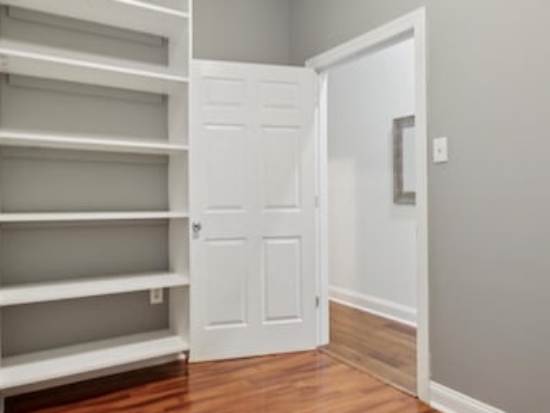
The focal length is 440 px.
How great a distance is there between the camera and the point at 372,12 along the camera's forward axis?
263cm

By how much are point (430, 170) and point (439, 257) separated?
0.45 meters

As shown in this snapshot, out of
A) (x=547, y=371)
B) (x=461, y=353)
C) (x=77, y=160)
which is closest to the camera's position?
(x=547, y=371)

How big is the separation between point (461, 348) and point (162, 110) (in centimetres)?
221

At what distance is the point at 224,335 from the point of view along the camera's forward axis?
115 inches

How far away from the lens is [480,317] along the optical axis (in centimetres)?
210

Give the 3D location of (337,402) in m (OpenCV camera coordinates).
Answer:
(0.32, 1.01, 2.34)

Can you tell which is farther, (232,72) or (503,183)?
(232,72)

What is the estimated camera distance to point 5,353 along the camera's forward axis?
2441 mm

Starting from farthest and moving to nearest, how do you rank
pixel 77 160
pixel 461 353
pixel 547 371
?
1. pixel 77 160
2. pixel 461 353
3. pixel 547 371

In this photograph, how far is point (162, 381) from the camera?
2.62m

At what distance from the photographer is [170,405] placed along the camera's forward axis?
7.58ft

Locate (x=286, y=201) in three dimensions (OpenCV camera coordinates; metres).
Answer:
(0.08, -0.04, 3.05)

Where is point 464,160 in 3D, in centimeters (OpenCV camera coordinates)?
(92, -23, 214)

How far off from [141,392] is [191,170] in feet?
4.14

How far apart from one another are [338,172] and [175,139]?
7.82ft

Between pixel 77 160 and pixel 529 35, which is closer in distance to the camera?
pixel 529 35

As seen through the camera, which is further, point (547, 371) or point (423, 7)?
point (423, 7)

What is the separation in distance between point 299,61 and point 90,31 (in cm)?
148

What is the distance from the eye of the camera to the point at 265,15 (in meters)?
3.31

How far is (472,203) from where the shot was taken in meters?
2.11

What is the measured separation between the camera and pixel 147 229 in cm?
284

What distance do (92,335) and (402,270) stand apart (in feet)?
8.46
